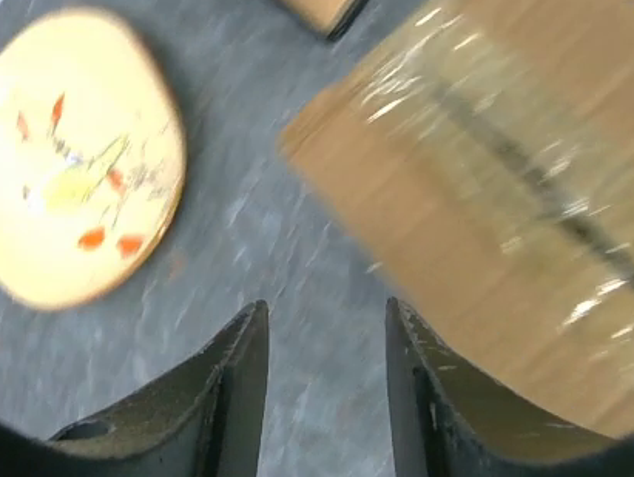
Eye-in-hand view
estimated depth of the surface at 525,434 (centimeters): 7
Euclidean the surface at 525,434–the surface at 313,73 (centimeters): 32
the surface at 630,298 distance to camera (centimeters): 17
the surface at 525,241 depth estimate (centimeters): 19
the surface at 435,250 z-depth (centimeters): 20
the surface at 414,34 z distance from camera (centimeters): 20
